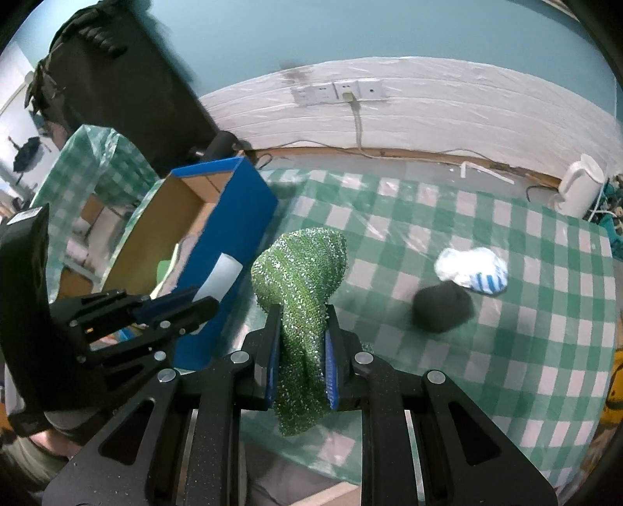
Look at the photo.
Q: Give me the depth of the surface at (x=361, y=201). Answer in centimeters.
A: Close to 34.1cm.
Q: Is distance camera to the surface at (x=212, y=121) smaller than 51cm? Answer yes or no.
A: no
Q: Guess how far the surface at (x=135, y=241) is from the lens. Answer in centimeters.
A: 38.5cm, roughly.
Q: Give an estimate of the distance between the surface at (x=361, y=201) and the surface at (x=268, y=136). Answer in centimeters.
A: 87.0cm
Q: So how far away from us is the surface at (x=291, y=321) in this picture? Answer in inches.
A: About 4.0in from the camera.
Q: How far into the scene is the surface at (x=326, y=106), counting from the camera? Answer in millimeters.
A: It's about 777mm away.
